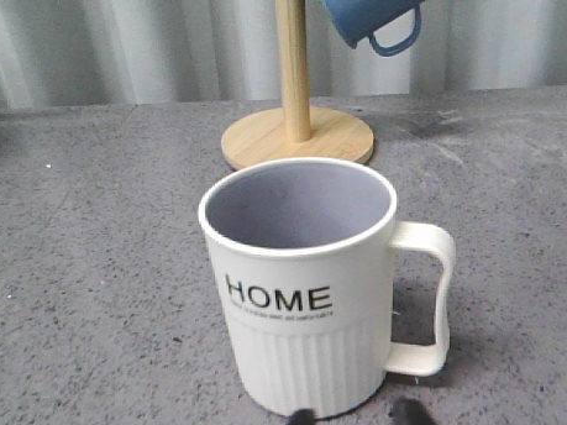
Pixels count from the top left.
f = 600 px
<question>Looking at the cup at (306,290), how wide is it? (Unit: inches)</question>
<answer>Probably around 3.9 in.</answer>
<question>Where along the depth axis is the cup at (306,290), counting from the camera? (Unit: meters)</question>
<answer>It's 0.223 m away.</answer>
